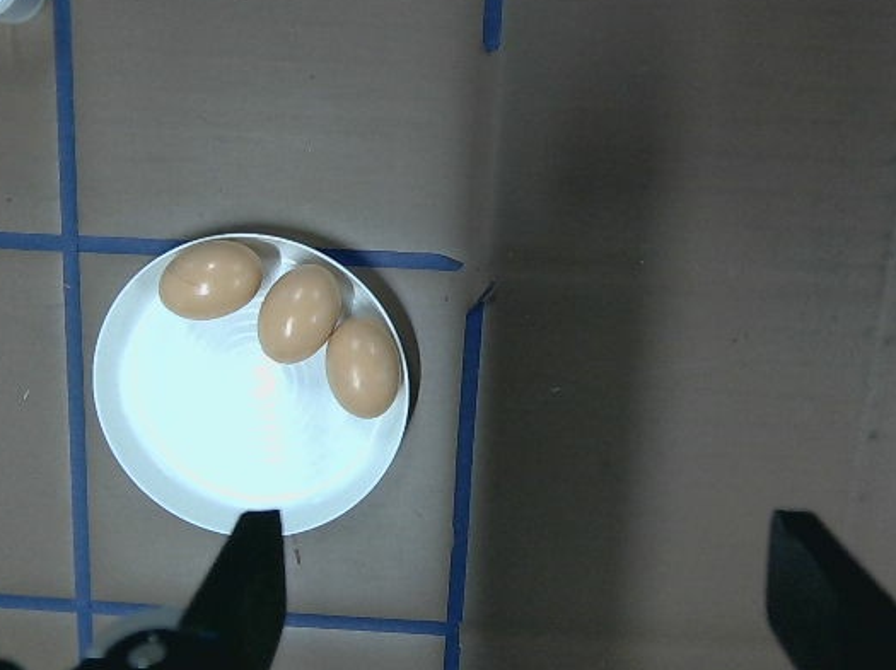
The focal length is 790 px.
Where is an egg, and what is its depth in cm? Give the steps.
Pixel: (299, 312)
Edges: (262, 351), (335, 278)
Size in pixels = √((335 - 262)² + (351 - 278)²) = 103 px
True size ≈ 5.5 cm
Distance = focal length × true size / size in pixels = 790 × 5.5 / 103 = 42.2 cm
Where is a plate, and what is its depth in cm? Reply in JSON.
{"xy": [226, 437], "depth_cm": 47.3}
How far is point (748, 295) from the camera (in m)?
0.451
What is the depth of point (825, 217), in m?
0.441
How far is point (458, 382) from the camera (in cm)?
46.6
